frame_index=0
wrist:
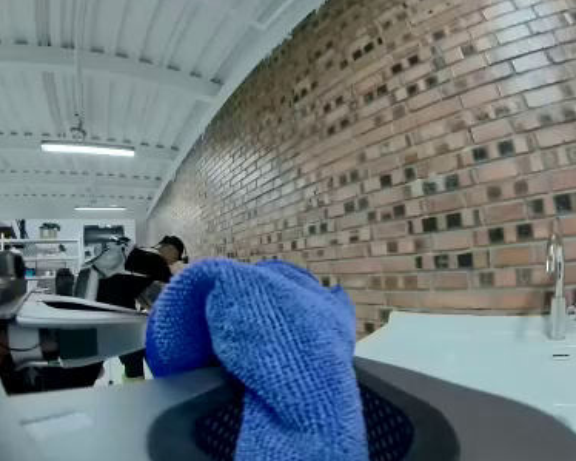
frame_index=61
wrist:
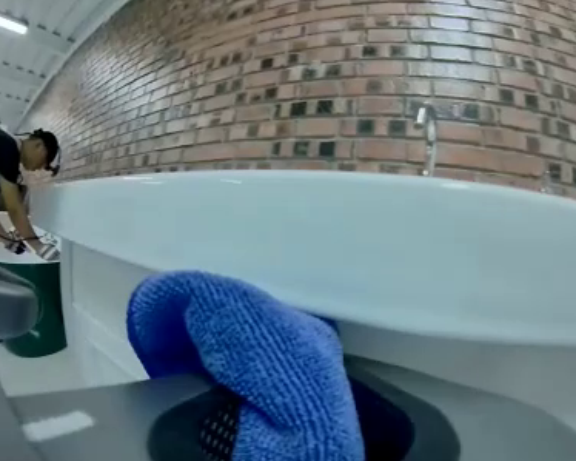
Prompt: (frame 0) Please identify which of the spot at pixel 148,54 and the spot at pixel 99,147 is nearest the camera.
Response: the spot at pixel 148,54

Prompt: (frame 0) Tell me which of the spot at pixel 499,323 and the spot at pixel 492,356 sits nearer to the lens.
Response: the spot at pixel 492,356

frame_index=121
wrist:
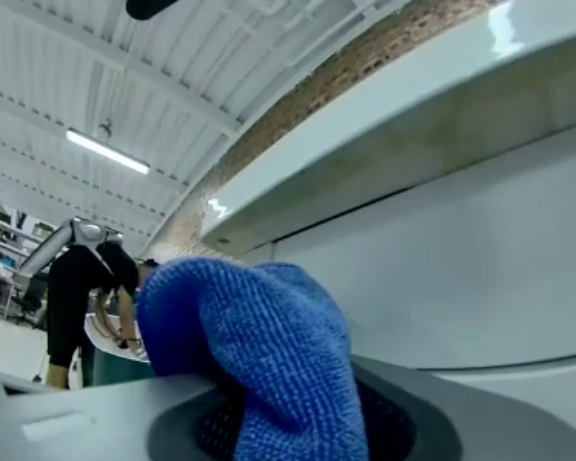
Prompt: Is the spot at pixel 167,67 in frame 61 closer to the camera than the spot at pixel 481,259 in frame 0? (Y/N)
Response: N

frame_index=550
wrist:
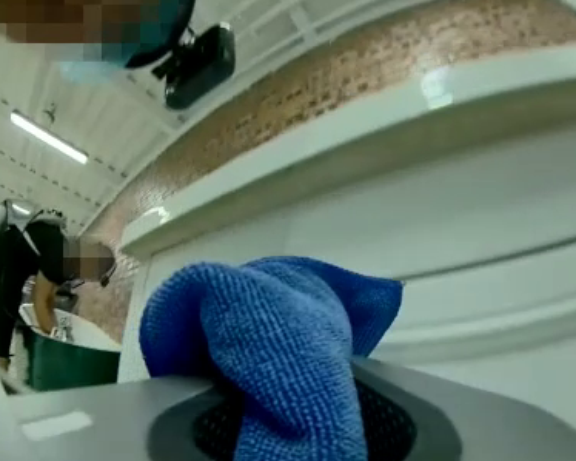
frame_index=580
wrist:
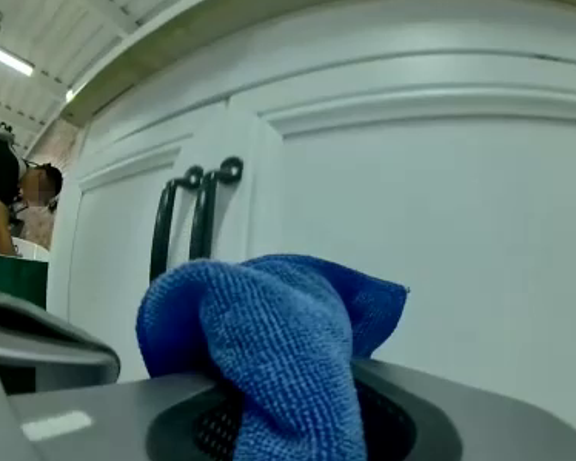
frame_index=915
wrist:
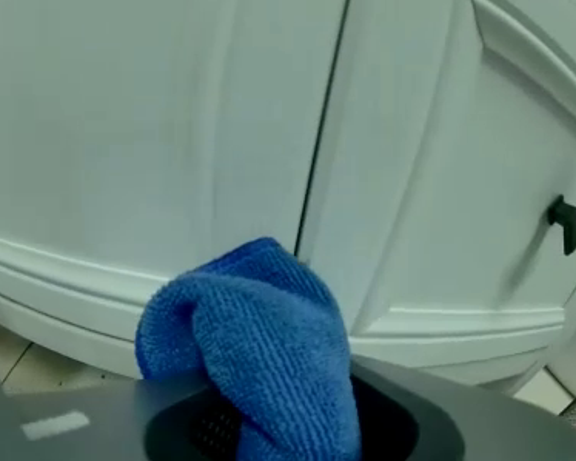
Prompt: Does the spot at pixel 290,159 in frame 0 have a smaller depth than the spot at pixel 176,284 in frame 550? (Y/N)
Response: N

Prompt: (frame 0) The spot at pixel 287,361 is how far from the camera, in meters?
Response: 0.056 meters

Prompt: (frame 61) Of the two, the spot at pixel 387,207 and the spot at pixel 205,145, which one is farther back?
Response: the spot at pixel 205,145

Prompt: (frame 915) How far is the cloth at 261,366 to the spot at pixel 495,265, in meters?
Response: 0.132 meters

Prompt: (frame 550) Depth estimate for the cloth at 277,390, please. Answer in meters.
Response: 0.054 meters

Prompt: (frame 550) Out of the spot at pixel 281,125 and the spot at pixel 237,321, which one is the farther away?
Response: the spot at pixel 281,125

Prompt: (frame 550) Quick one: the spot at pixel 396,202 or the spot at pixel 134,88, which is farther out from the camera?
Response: the spot at pixel 134,88

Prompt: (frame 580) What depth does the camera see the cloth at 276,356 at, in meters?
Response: 0.058 meters

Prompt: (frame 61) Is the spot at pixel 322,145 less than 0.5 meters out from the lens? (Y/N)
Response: N

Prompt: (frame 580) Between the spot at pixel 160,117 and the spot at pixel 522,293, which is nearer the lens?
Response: the spot at pixel 522,293

